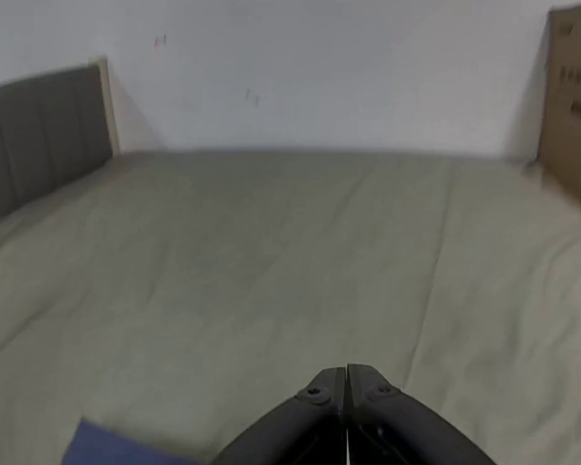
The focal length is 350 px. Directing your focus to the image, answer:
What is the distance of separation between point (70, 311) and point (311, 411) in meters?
0.445

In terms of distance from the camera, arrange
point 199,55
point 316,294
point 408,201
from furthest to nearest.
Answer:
point 199,55, point 408,201, point 316,294

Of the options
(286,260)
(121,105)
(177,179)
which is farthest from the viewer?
(121,105)

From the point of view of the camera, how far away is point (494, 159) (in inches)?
35.01

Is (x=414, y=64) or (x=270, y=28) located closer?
(x=414, y=64)

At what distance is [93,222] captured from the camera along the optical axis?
0.654 m

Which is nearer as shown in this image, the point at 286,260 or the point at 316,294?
the point at 316,294

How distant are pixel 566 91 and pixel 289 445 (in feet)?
3.386

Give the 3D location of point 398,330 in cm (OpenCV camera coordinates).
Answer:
(11.0, 10.3, 34.7)

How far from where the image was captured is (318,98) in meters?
1.030

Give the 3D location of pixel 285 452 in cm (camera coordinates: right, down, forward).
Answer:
(-0.3, 4.7, 6.8)

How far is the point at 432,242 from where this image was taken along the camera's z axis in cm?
49.2

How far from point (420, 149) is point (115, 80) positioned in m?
1.157

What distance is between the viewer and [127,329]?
379mm

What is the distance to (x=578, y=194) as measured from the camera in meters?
0.656

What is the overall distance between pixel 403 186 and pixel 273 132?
1.856 ft

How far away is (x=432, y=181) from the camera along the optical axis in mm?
728

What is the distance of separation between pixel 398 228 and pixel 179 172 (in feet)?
2.017

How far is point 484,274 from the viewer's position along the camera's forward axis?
16.13 inches

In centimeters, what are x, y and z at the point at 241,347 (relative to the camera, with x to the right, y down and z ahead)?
(-5.2, 11.5, 34.7)

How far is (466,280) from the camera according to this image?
1.324 feet

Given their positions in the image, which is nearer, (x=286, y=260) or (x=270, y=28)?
(x=286, y=260)

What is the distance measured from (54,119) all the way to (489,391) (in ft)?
3.960
